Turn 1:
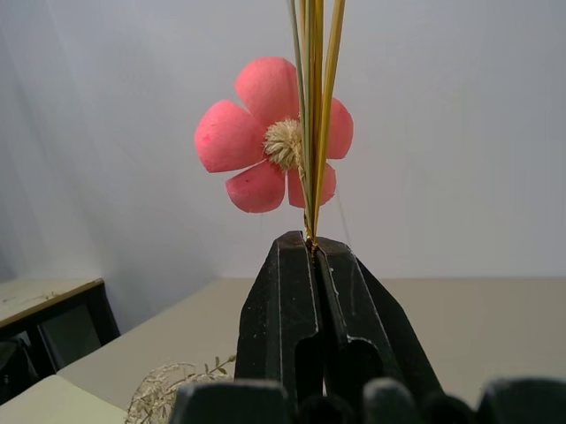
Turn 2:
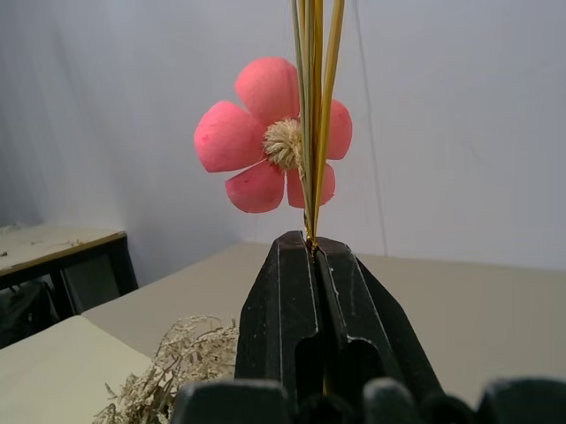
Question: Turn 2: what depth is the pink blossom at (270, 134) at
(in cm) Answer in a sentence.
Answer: I'd estimate 11.0 cm.

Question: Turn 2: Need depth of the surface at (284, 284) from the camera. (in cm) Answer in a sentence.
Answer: It's about 6.8 cm away.

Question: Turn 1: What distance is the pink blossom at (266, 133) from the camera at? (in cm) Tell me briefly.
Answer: 10.9 cm from the camera.

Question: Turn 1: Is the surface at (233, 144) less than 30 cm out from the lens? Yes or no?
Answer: Yes.

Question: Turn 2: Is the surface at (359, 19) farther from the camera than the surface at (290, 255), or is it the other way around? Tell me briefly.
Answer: the surface at (359, 19)

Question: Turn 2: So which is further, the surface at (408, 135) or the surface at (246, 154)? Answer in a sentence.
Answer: The surface at (408, 135), it's more distant.

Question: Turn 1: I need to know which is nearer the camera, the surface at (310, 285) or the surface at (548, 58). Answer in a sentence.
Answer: Pretty sure it's the surface at (310, 285).

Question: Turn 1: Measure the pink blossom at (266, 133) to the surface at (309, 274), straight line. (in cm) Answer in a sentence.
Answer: It's about 5.4 cm.

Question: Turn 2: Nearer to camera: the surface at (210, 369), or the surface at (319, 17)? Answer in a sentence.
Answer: The closer one is the surface at (319, 17).

